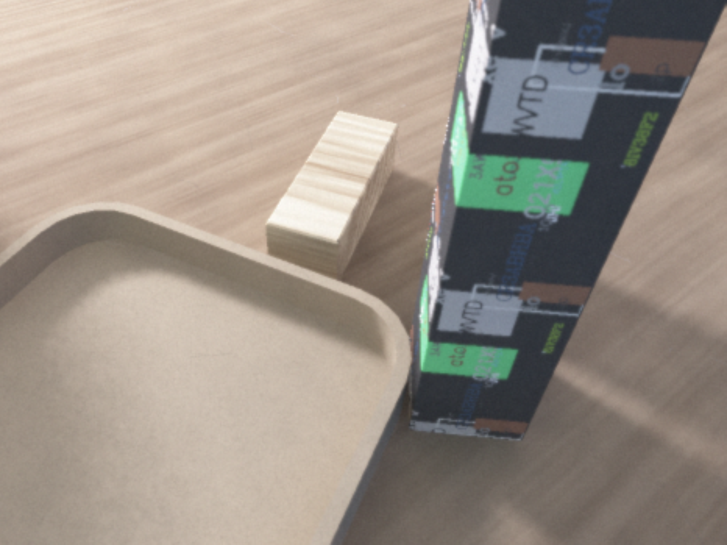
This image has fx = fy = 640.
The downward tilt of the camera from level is 47 degrees.
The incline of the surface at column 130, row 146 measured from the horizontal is 0 degrees.
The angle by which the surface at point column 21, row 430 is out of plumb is 90 degrees.
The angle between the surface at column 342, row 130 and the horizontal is 0 degrees.
